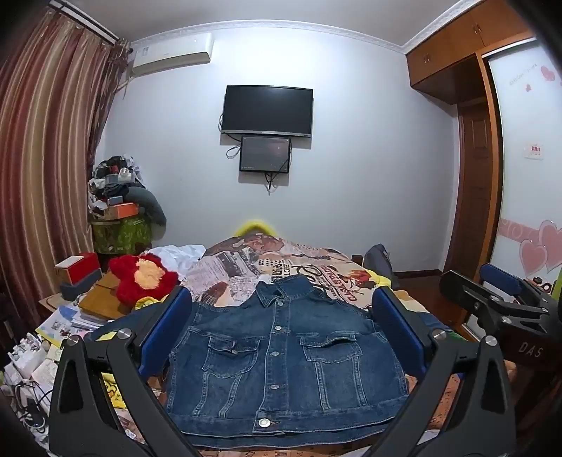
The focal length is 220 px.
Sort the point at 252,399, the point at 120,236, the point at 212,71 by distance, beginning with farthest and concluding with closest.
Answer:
the point at 212,71
the point at 120,236
the point at 252,399

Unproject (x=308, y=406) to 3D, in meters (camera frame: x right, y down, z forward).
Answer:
(0.042, 0.274, 0.242)

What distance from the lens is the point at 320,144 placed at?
1733mm

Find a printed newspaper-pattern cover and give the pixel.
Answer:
(301, 260)

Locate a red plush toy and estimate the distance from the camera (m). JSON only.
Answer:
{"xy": [144, 277], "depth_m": 0.657}

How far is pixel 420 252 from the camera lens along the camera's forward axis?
78.87 inches

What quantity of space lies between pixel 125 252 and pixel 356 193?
6.642 feet

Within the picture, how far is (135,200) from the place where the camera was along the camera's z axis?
145.7 cm

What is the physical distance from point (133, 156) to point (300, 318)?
2068 mm

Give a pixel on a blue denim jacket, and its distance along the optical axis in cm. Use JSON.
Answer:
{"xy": [281, 358], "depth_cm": 38.4}

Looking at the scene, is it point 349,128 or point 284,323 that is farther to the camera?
point 349,128

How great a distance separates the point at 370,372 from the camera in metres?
0.299

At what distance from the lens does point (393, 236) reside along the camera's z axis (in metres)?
1.944

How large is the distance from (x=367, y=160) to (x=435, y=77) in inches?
45.91

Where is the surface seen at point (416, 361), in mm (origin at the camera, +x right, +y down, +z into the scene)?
(53, 53, 60)

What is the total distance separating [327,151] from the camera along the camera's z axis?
1.748 metres

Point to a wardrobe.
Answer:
(471, 175)

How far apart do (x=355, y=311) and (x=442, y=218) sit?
2110mm

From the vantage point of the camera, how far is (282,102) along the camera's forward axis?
1.577 meters

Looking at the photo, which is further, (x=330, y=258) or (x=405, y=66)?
(x=405, y=66)

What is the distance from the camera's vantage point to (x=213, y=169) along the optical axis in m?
1.741
